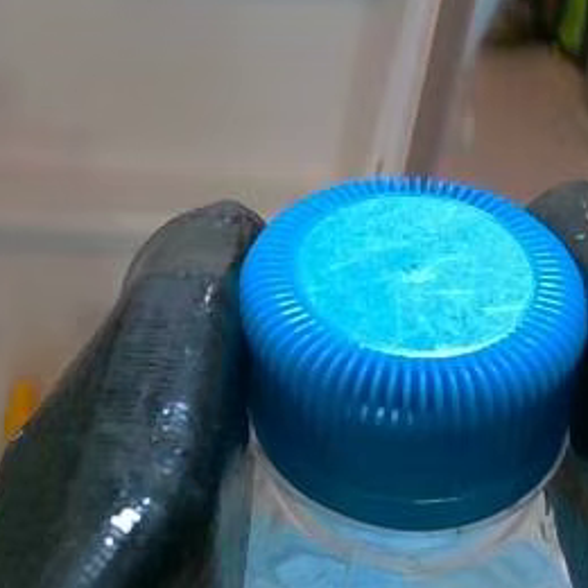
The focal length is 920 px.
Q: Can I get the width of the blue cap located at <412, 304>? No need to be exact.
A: roughly 25 millimetres
